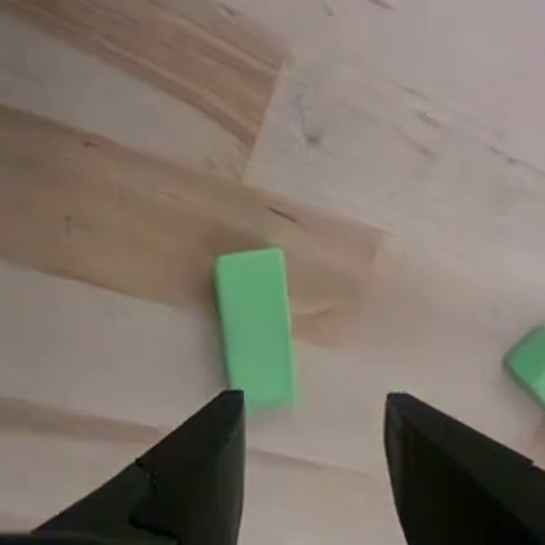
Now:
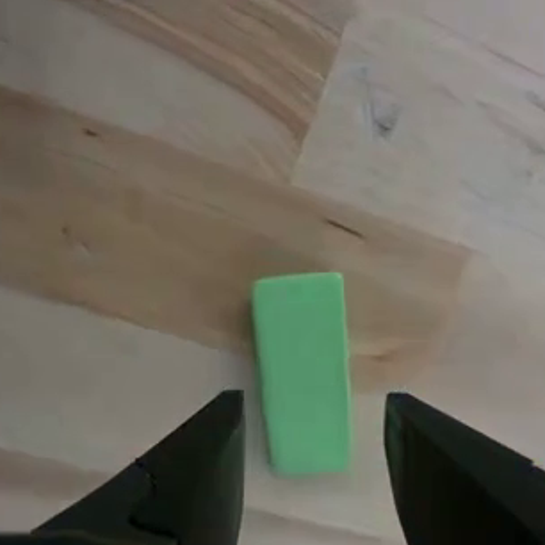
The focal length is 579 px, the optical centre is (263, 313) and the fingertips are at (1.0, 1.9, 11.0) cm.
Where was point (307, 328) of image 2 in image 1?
[257, 293]
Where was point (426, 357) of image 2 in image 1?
[351, 315]
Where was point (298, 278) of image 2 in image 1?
[250, 255]
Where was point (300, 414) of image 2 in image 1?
[253, 360]
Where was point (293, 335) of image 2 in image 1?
[247, 298]
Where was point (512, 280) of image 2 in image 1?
[415, 254]
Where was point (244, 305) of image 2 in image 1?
[209, 276]
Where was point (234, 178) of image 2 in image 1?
[199, 178]
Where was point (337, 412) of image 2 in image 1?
[282, 358]
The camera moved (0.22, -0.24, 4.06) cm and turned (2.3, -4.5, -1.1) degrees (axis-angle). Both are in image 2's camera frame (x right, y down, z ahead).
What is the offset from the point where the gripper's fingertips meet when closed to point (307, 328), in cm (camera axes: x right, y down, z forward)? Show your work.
In image 1: (257, 293)
Lens distortion: small
With the camera's turn undone = (257, 293) rotated by (-2.3, 4.5, 1.1) degrees = (303, 317)
Shift in y = 317 - 328 = -11 px
Pixels from centre = 317 - 313 = 4 px
Depth = (focal length × move down - pixels from centre × move ahead) / shift = (579 × (-0.24) - 4 × 4.06) / (-11) = (-138.96 - 16.24) / (-11) = -155.2 / (-11) = 14.1 cm
Right of the camera = (x - centre x) × depth / focal length = (307 - 263) × 14.1 / 579 = 1.1 cm
Down from the camera = (y - centre y) × depth / focal length = (328 - 313) × 14.1 / 579 = 0.4 cm
From the fingertips = (right, down, depth) - fingertips = (1.1, 0.4, 14.1) - (1.0, 1.9, 11.0) = (0.1, -1.5, 3.1) cm
Would closing now pinch that exact spot? no
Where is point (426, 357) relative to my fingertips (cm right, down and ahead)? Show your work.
In image 1: (351, 315)
Lens distortion: small
With the camera's turn undone = (351, 315) rotated by (-2.3, 4.5, 1.1) degrees = (398, 341)
Shift in x = 398 - 426 = -28 px
Pixels from centre = 398 - 263 = 135 px
Depth = (focal length × move right - pixels from centre × move ahead) / shift = (579 × 0.22 - 135 × 4.06) / (-28) = (127.38 - 548.1) / (-28) = -420.72 / (-28) = 15.0 cm
Right of the camera = (x - centre x) × depth / focal length = (426 - 263) × 15.0 / 579 = 4.2 cm
Down from the camera = (y - centre y) × depth / focal length = (357 - 313) × 15.0 / 579 = 1.1 cm
From the fingertips = (right, down, depth) - fingertips = (4.2, 1.1, 15.0) - (1.0, 1.9, 11.0) = (3.2, -0.8, 4.0) cm
Would closing now pinch that exact spot? no
